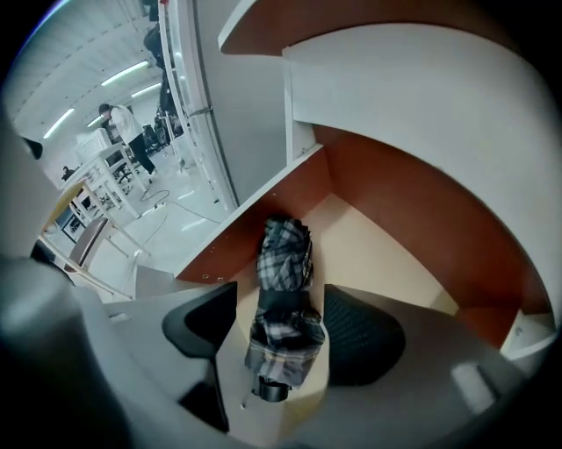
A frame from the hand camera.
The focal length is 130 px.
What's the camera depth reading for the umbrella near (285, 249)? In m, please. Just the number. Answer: 0.152
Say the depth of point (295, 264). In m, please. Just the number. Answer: 0.146
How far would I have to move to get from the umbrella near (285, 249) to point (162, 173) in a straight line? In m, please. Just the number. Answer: 2.525
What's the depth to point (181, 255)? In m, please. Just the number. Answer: 0.774
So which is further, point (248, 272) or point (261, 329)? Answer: point (248, 272)
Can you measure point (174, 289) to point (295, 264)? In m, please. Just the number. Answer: 0.173
